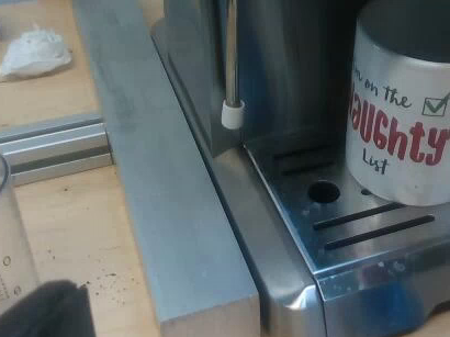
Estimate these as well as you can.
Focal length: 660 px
> So how far is the mug seen at (426, 116) from the aluminium bar seen at (152, 170), in centimeters?
16.7 centimeters.
> To pick up the crumpled white tissue seen at (36, 53), how wide is it across, in centimeters?
5.3 centimeters.
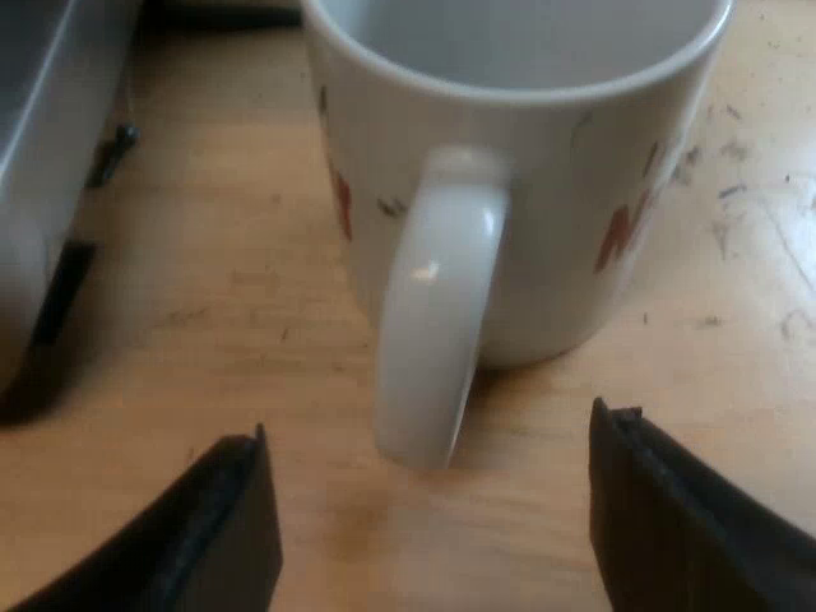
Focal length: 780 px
> So how far is the loop handle seen at (434, 319) from the espresso machine seen at (38, 191), in centimeters?
11.9 centimeters.
> To pick up the loop handle seen at (434, 319), how wide is it across, in centimeters?
1.7 centimeters.
